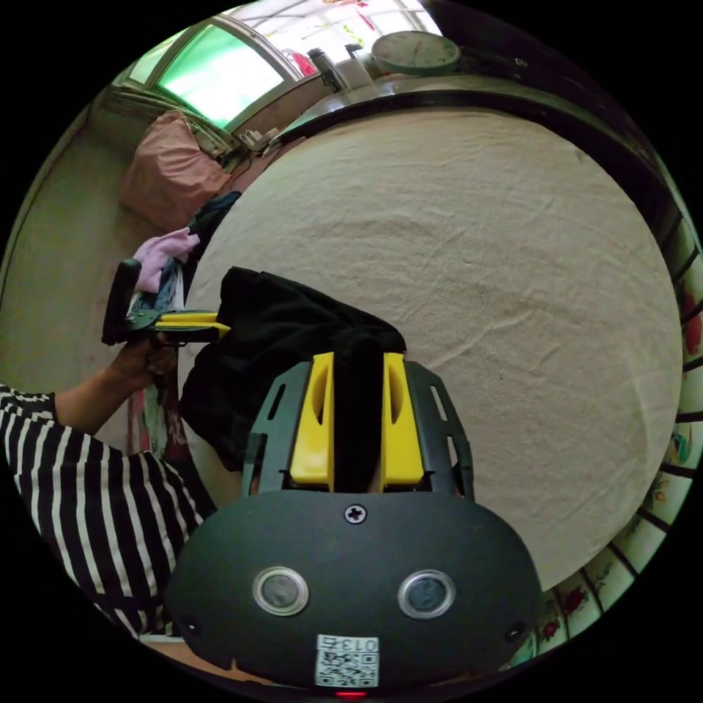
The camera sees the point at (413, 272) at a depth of 21 cm.
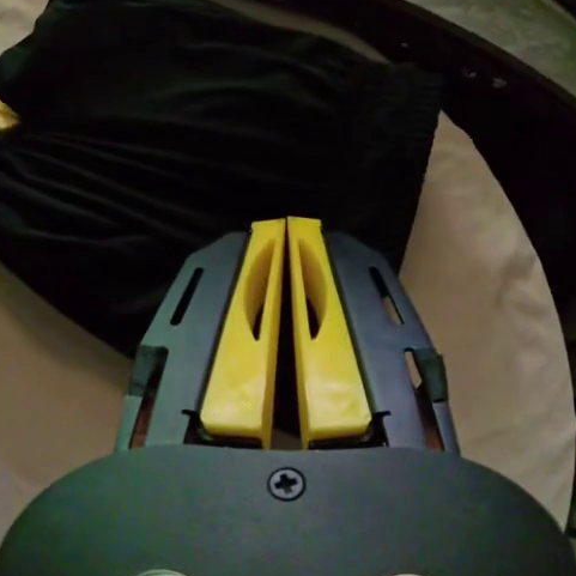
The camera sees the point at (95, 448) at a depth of 17 cm.
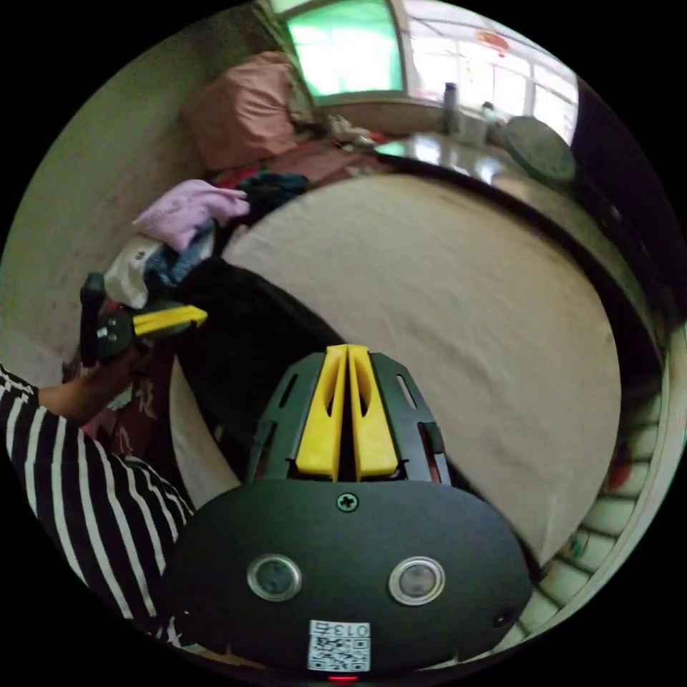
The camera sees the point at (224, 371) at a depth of 31 cm.
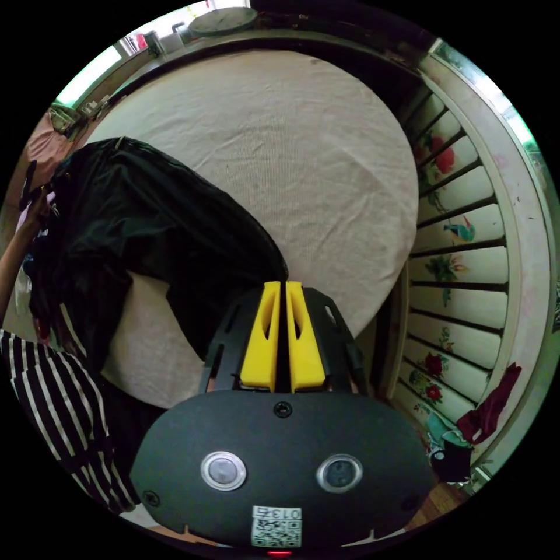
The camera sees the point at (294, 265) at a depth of 20 cm.
